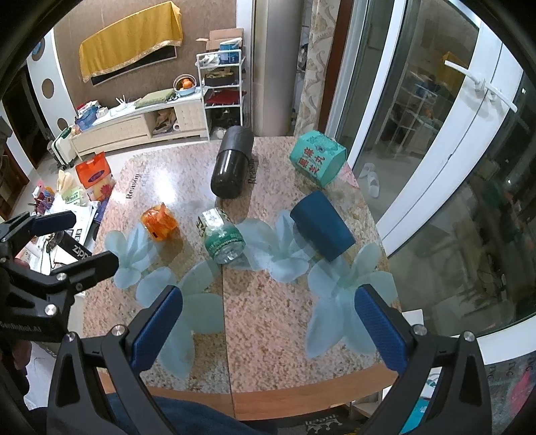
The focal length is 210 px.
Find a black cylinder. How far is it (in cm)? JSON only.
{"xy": [233, 157], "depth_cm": 40.3}
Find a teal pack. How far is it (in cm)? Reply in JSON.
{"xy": [317, 156], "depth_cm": 39.5}
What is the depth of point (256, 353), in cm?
28.1
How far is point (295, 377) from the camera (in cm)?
26.1
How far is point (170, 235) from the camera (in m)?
0.381
